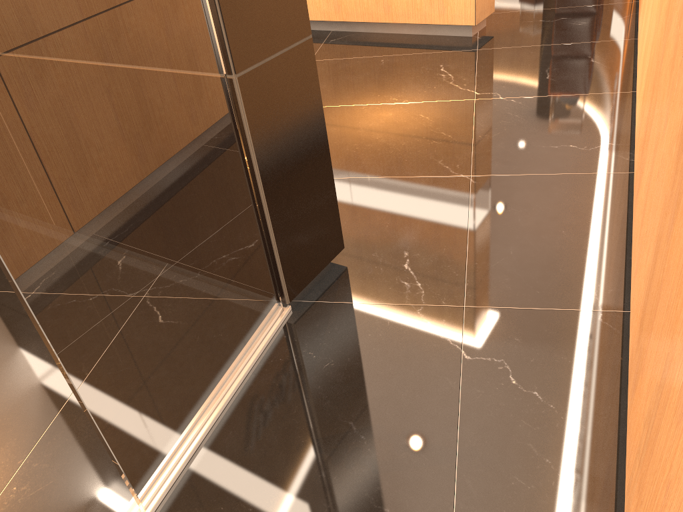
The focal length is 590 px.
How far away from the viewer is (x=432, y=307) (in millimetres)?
2202

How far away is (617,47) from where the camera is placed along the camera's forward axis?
419cm

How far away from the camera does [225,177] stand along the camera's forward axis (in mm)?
1804

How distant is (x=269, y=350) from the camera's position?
2.13 metres

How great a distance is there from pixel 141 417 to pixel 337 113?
2712mm

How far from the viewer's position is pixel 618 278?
2.20 m

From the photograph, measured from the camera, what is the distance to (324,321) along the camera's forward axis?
2.22 metres

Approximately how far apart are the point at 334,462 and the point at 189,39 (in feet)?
4.08

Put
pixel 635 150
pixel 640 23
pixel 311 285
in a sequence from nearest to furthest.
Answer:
1. pixel 311 285
2. pixel 635 150
3. pixel 640 23

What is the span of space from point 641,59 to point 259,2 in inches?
92.4

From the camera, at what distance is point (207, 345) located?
182 cm

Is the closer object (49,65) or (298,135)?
(49,65)

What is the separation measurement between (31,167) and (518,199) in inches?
83.5

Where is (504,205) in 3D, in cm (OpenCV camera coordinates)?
(75, -23, 271)

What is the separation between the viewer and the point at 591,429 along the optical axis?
1.69 meters

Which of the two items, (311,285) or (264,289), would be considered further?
(311,285)

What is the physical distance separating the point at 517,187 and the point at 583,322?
96 centimetres

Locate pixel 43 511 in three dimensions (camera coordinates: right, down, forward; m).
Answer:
(-0.86, 0.74, 1.71)

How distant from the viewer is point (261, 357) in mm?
2104

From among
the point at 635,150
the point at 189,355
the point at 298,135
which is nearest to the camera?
the point at 189,355

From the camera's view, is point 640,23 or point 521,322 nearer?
point 521,322

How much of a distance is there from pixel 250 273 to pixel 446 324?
72 cm

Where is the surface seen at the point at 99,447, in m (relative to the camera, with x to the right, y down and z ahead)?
(-0.76, 0.60, 1.87)
